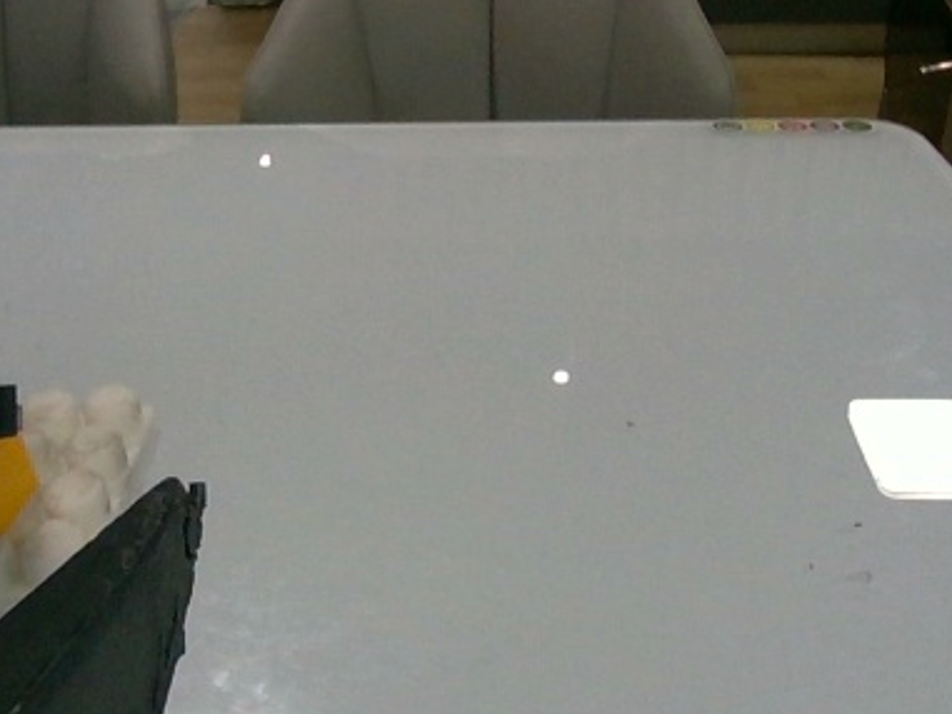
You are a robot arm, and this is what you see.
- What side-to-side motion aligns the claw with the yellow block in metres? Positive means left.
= +0.211
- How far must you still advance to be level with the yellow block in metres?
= 0.239
